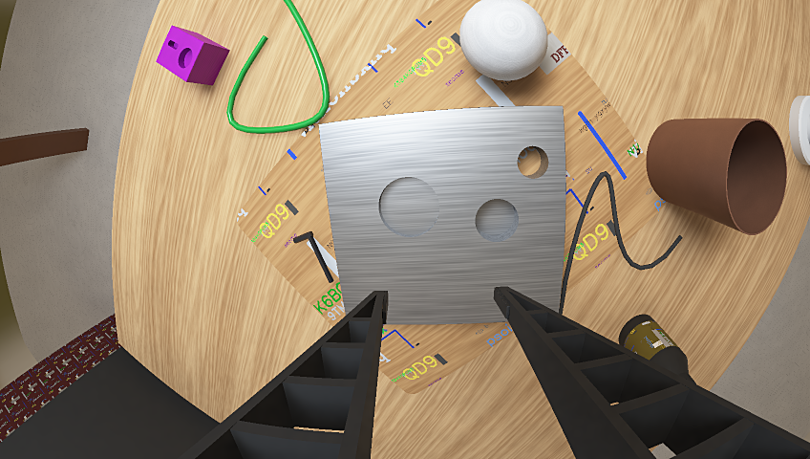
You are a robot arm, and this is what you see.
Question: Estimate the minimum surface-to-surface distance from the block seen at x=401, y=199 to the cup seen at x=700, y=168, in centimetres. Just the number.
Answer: 9.3

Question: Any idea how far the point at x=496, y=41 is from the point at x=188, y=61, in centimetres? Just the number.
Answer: 28.2

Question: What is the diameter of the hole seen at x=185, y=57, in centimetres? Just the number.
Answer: 2.1

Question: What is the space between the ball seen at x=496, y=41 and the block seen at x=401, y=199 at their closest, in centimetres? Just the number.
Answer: 2.0

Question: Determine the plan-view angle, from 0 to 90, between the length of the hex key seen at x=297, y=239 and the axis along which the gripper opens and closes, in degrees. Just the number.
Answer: 69

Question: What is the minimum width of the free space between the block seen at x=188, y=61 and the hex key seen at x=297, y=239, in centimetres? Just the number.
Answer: 18.6

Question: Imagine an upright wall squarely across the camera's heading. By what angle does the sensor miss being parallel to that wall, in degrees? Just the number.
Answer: 72

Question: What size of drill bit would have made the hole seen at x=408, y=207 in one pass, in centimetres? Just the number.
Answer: 5.0

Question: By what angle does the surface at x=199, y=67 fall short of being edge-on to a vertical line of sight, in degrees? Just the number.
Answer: 1

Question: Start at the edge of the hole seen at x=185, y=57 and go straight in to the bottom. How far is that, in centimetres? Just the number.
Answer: 0.9

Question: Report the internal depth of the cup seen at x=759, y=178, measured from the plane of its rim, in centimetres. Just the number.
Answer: 10.4

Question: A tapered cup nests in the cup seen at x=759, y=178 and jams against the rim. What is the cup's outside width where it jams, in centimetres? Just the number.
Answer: 8.0

